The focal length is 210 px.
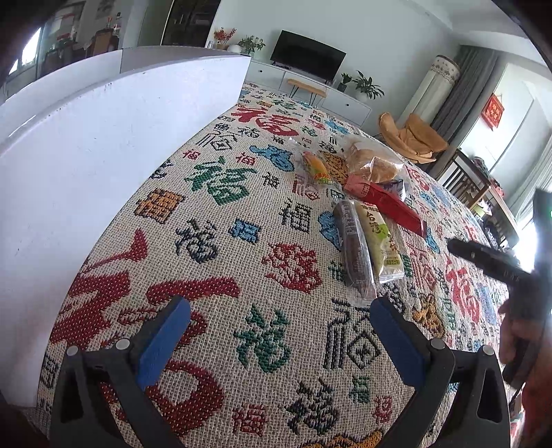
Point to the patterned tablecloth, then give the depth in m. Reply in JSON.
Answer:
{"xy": [221, 193], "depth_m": 0.182}

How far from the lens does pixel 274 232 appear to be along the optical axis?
0.572 feet

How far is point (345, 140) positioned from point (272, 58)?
2.760m

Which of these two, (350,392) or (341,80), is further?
(341,80)

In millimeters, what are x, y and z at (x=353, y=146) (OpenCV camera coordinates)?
(111, -137, 285)

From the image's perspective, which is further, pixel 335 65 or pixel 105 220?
pixel 335 65

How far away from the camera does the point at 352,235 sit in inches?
7.24

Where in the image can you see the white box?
(86, 172)

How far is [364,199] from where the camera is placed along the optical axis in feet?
0.818

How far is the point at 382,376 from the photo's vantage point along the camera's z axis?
12.1 centimetres

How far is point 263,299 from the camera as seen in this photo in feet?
0.443

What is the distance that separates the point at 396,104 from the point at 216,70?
3008mm

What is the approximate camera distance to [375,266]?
18.0cm

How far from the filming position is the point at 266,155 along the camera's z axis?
24.6 centimetres

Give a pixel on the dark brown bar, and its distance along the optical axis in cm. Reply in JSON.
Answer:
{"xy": [355, 252], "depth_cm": 17.3}

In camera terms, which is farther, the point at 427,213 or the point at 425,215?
the point at 427,213

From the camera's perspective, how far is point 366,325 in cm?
14.7

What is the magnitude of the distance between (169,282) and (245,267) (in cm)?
5.3

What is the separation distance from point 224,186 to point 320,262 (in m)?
0.110

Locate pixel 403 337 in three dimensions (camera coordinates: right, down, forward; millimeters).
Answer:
(51, 41, 69)
